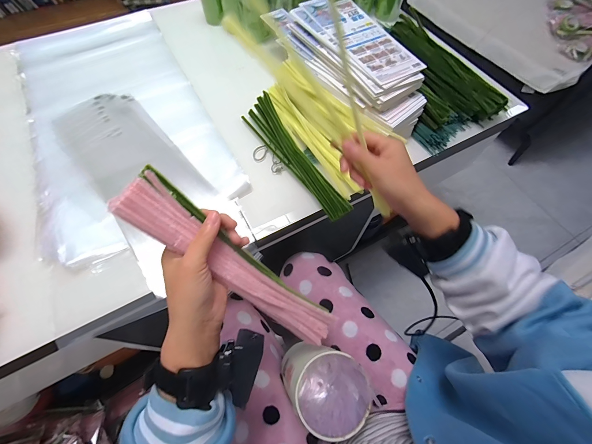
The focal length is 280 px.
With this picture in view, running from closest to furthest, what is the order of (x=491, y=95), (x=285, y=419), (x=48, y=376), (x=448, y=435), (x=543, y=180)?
(x=448, y=435) < (x=285, y=419) < (x=491, y=95) < (x=48, y=376) < (x=543, y=180)

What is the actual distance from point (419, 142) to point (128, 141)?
1.866ft

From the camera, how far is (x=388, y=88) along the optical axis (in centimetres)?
49.9

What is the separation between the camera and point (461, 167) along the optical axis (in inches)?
50.33

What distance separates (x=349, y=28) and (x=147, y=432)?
70.4 cm

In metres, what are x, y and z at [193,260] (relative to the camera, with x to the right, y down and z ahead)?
(-0.092, 0.034, 0.250)

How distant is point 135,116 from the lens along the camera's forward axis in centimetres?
55.5

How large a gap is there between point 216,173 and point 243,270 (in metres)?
0.26

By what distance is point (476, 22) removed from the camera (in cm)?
117.4

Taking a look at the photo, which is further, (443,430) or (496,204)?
(496,204)

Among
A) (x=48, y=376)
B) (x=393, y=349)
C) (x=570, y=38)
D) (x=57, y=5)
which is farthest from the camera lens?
(x=57, y=5)

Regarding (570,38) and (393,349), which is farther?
(570,38)

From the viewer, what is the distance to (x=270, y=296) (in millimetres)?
324

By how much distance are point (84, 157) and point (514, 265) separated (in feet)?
2.18

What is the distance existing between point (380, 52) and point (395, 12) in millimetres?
362

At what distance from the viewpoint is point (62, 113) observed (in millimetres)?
551

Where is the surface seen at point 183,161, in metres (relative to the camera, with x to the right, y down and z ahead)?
(-0.207, -0.112, 0.517)

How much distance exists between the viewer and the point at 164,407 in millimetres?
244

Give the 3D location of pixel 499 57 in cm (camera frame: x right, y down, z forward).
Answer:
(80.2, -64.7, 110.3)

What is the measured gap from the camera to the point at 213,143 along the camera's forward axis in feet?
1.76

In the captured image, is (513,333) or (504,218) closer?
(513,333)

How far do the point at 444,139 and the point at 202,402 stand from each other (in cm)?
59.0

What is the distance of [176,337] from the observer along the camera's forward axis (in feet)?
0.83
